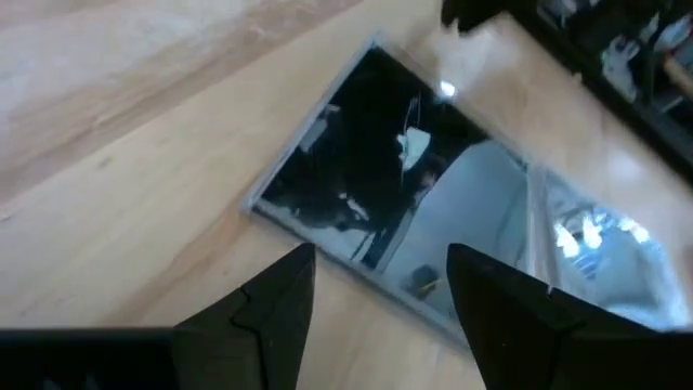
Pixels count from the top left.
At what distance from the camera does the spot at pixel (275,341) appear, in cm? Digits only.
6.8

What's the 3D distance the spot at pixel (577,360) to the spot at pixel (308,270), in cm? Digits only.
6.0

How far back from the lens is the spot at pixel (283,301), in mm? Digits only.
72

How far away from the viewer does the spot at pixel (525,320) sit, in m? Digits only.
0.068

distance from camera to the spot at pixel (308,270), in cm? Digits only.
9.3

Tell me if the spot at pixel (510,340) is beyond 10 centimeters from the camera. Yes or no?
No.

